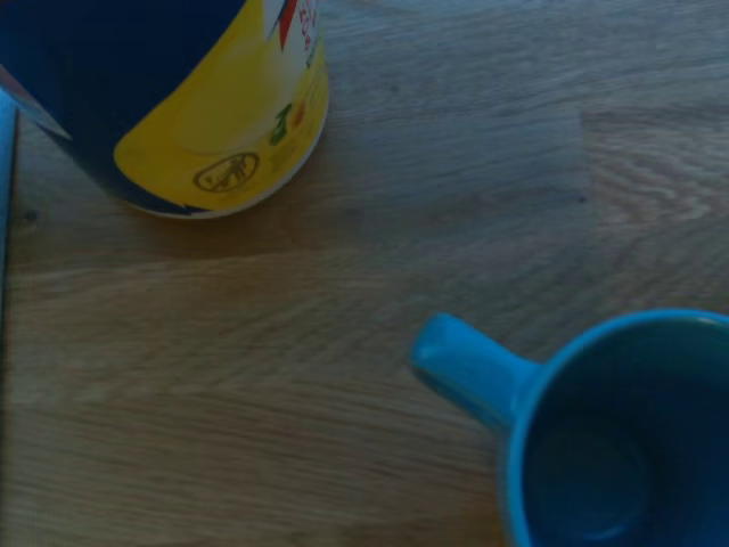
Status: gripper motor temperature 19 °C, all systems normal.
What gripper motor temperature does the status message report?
19 °C

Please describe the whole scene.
A blue mug and a round container with a dark blue and yellow label sit on a wooden surface. The mug is at the lower right and the container is at the upper left, both partly out of view. A thin bluish edge runs along the left side of the photo.

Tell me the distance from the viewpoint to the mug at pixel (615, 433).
It's 239 millimetres away.

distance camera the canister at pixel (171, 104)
Somewhere near 190 millimetres.

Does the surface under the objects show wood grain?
Yes, it does.

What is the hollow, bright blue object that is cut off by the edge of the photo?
It is a blue mug with a handle.

